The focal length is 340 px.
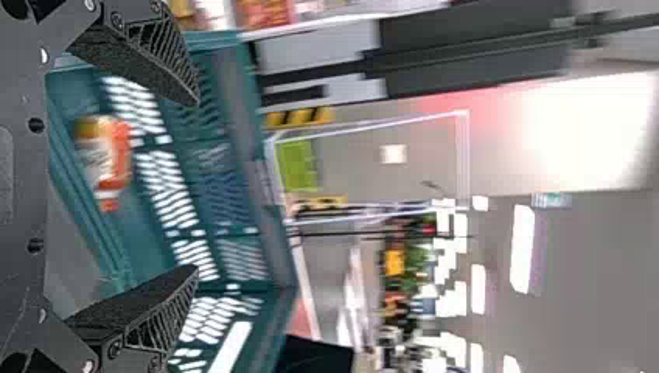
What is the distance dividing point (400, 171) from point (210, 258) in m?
1.801

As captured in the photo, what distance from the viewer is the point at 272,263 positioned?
587 millimetres

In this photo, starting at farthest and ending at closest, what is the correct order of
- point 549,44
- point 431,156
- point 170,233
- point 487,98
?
1. point 431,156
2. point 487,98
3. point 549,44
4. point 170,233

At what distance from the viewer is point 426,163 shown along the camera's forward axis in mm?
2205

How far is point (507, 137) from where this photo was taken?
80.42 inches

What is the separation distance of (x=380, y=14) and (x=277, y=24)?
420mm

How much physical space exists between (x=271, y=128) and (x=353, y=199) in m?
0.762

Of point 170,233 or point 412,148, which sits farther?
point 412,148

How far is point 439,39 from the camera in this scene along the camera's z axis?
124.4 centimetres

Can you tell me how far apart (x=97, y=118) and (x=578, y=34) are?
1412mm

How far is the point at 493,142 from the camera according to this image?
81.53 inches

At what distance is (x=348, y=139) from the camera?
2244 mm

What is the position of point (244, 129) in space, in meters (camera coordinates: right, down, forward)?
(-0.123, -0.080, 0.488)

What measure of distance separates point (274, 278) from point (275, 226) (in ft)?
0.365

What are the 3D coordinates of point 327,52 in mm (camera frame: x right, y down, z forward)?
(-15, -823, 2076)

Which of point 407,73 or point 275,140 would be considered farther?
point 275,140

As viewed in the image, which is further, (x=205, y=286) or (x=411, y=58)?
(x=411, y=58)

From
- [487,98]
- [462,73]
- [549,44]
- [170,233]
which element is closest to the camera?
[170,233]

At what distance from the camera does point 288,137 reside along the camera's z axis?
80.66 inches

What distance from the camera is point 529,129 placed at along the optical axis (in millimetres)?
1999

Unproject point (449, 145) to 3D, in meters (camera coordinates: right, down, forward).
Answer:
(0.761, -0.252, 2.128)

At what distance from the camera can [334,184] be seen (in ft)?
7.884

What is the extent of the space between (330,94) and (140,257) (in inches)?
70.63
